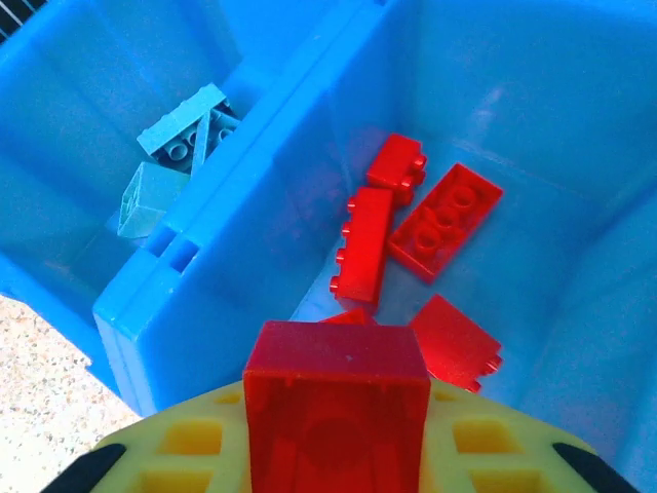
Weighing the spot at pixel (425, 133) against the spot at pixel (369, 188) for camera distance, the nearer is the spot at pixel (369, 188).
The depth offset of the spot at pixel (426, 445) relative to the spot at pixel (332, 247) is -7.0 in.
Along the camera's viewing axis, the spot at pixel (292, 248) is 7.7 in out.
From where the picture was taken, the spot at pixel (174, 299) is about 5.3 in away.
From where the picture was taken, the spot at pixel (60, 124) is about 8.9 in away.
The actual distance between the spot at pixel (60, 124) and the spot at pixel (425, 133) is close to 8.6 in.
